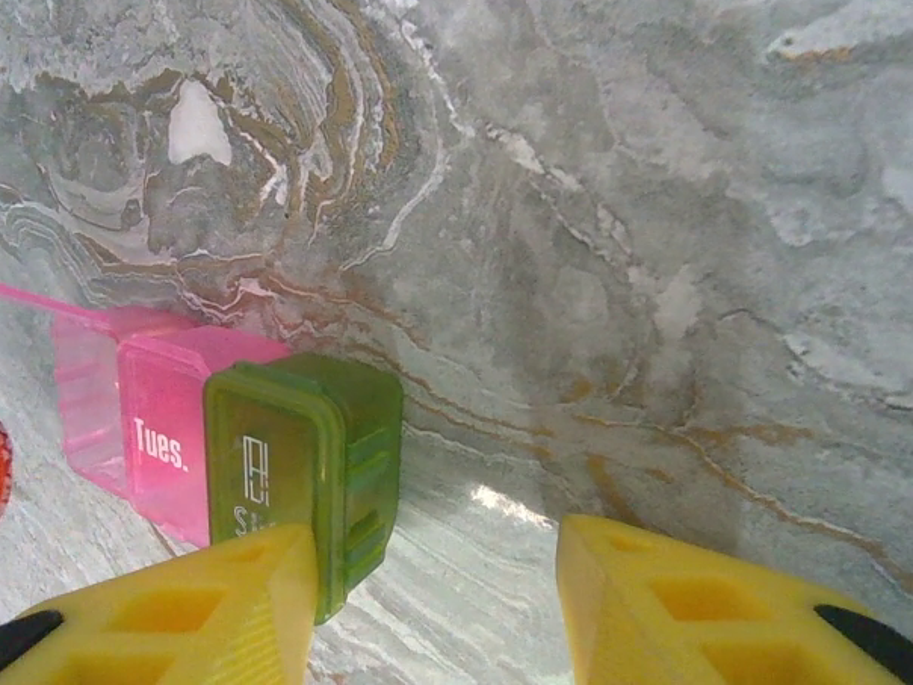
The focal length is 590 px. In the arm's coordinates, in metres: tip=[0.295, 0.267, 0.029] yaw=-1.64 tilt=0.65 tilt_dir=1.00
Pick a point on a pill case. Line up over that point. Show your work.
Pill case: pixel (233, 443)
Spot straight below the gripper: (480, 512)
Error right in the picture ≈ -0.033 m
Error up in the picture ≈ 0.015 m
Picture right, in the arm's axes = (cos(yaw), sin(yaw)) = (cos(-1.64), sin(-1.64)) = (-0.069, -0.998)
Picture up, in the arm's axes = (-sin(yaw), cos(yaw)) = (0.998, -0.069)
Move = error right × picture right + error up × picture up = -0.033 × (-0.069, -0.998) + 0.015 × (0.998, -0.069) = (0.017, 0.032) m
New position = tip + move = (0.295, 0.267) + (0.017, 0.032) = (0.312, 0.299) m
Length of the move = √(0.017² + 0.032²) = 0.036 m
Lined up before the move (within 0.02 m)? 0.036 ≥ 0.02, so no
